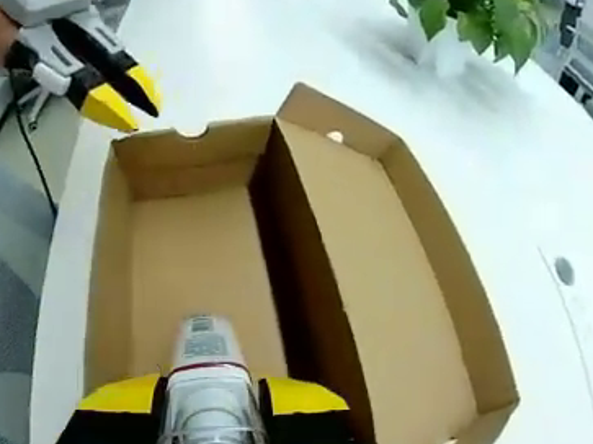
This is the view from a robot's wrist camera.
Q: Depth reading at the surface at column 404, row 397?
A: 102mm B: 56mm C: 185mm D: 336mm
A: C
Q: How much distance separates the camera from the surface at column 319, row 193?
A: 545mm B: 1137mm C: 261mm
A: C
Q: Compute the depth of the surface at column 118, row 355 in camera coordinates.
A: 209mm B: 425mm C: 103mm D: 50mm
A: A
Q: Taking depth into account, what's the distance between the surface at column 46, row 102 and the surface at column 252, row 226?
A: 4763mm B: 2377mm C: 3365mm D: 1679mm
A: B
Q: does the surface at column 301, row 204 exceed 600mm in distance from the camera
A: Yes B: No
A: B
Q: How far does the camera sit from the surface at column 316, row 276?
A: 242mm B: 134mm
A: A
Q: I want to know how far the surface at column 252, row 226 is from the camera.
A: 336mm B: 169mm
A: A
